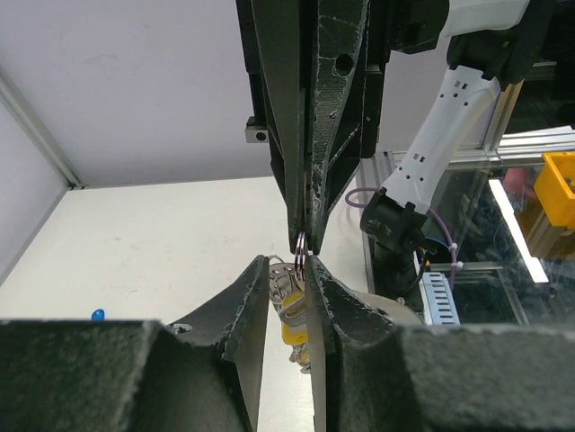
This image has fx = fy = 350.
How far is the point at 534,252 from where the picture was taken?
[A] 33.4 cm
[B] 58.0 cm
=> [B]
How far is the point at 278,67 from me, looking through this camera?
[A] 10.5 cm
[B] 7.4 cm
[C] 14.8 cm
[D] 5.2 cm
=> [C]
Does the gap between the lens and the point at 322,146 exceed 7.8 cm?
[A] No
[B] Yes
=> [B]
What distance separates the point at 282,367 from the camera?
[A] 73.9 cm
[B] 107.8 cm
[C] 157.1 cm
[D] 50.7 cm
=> [D]
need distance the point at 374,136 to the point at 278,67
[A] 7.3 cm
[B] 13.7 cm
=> [A]
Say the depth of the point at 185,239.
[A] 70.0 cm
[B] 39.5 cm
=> [A]
